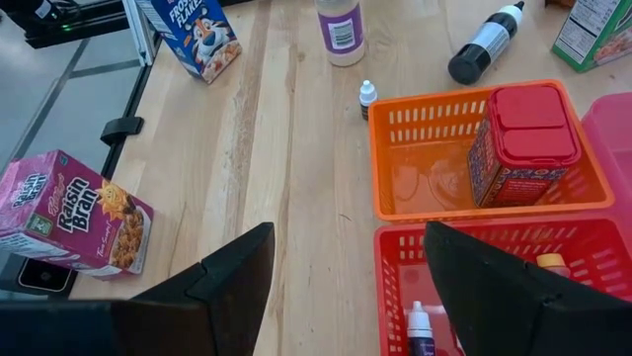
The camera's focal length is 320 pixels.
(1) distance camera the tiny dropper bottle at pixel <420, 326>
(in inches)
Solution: 9.0 inches
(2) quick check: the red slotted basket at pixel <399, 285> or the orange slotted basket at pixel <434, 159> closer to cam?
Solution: The red slotted basket
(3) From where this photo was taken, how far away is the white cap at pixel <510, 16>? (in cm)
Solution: 32.8 centimetres
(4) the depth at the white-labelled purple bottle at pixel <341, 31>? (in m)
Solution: 0.348 metres
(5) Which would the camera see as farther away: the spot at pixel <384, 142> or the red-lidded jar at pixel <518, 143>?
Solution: The spot at pixel <384, 142>
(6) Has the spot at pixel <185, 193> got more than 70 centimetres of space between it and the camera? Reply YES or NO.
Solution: NO
